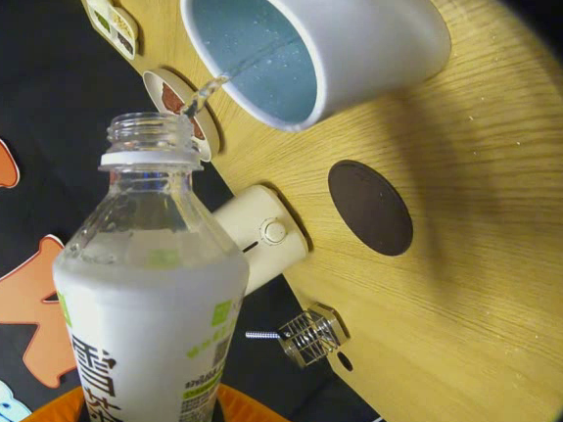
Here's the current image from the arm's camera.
Could you estimate how much farther pixel (x=59, y=215) is from the camera than the round button at (x=272, y=232)? In centimetres, please. Number only.
14.7
Could you estimate how much farther the dark round coaster at (x=370, y=208) is from the camera than pixel (x=208, y=220)? In centimetres, please. Number only.
20.6
Could you estimate how much farther pixel (x=26, y=256) is from the camera than pixel (x=379, y=267)? In centimetres, please. Number only.
18.2
Which is nearest the camera out of pixel (x=178, y=21) and pixel (x=26, y=414)?
pixel (x=178, y=21)
